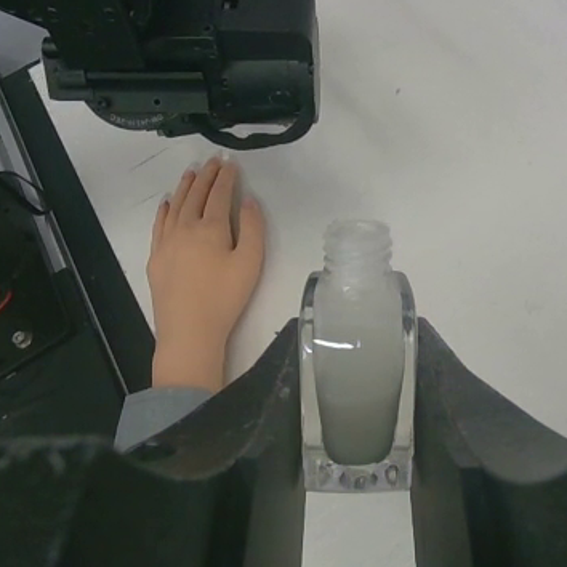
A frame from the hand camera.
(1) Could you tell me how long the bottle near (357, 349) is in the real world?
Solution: ~1.7 inches.
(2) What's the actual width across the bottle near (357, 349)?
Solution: ~0.6 inches.
